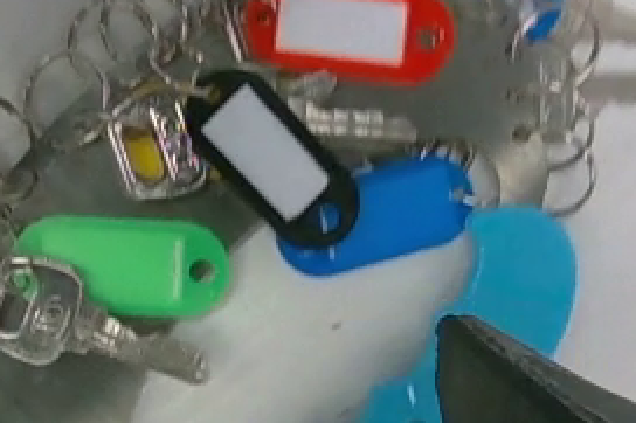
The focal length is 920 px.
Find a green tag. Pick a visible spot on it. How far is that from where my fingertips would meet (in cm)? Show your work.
Where the fingertips would meet: pixel (180, 333), depth: about 14.9 cm
Green tag: pixel (141, 267), depth: about 20.7 cm
Ahead = object depth - fingertip depth = 20.7 - 14.9 = 5.8 cm
Right of the fingertips: about -1.0 cm
Down from the fingertips: about -0.8 cm
Total distance = sqrt(ahead^2 + right^2 + down^2) = sqrt(5.8^2 + (-1.0)^2 + (-0.8)^2) = 5.9 cm
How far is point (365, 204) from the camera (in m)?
0.214
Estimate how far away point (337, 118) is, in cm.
21.1
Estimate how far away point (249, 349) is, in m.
0.217
